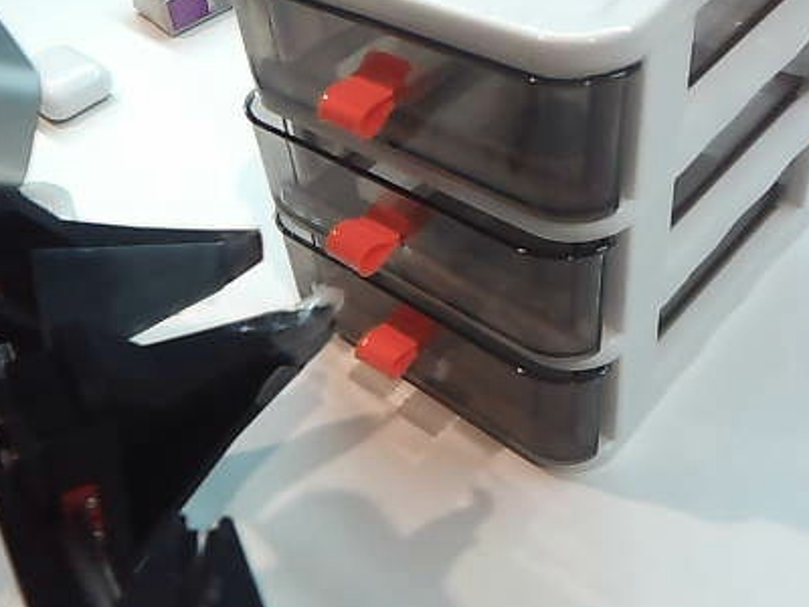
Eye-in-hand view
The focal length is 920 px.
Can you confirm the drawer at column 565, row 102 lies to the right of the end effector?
yes
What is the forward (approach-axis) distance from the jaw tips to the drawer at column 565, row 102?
Something like 4.9 in.
